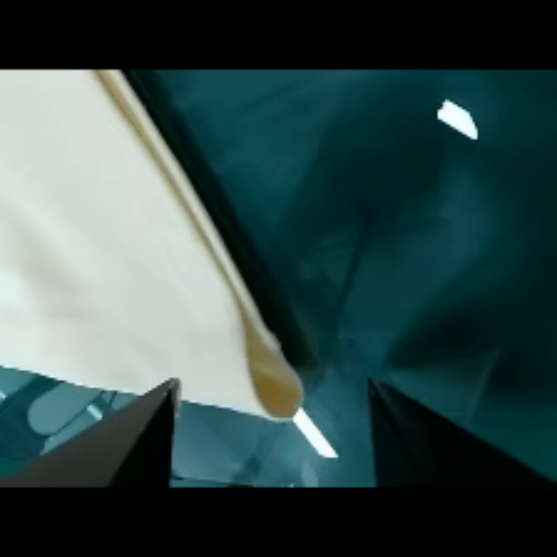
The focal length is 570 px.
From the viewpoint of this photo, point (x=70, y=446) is 12.2 cm away.
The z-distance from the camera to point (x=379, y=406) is 15.0 cm.
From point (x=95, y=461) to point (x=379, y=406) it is 7.5 cm.
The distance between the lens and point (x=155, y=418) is 14.2 cm.
